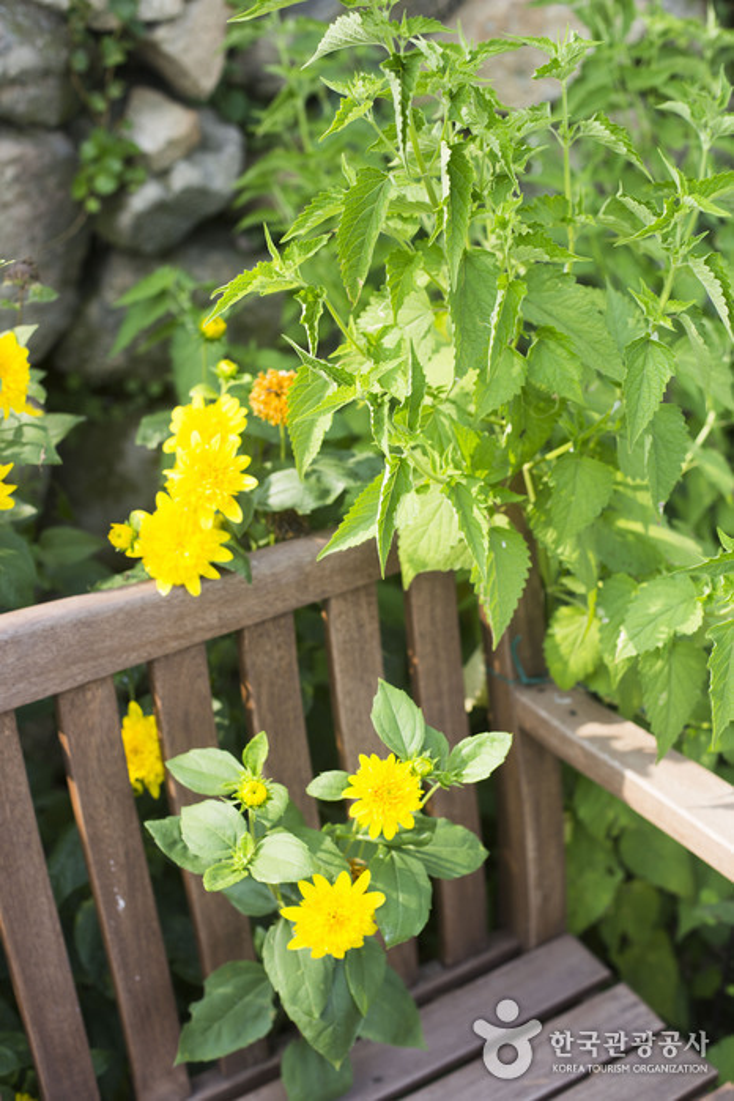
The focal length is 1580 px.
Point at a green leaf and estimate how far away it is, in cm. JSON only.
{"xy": [455, 203], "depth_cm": 112.9}
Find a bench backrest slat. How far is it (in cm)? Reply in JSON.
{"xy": [455, 725], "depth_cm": 144.9}
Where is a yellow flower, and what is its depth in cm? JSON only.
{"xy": [333, 915], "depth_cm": 119.3}
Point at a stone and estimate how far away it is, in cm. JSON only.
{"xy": [178, 192], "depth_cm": 188.0}
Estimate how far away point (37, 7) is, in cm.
174.7
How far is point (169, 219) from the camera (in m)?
1.898
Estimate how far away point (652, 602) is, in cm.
126.0
